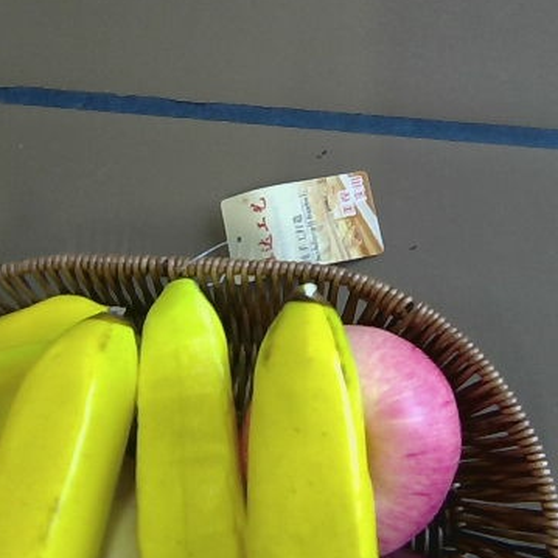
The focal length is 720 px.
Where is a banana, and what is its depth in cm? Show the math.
Location: (310, 493)
Endpoints: (249, 430), (362, 430)
Size in pixels = 362 − 249 = 113 px
Actual size ≈ 3.6 cm
Distance = focal length × actual size / size in pixels = 720 × 3.6 / 113 = 22.9 cm
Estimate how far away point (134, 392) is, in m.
0.26
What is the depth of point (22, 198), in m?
0.36
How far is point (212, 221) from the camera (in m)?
0.35
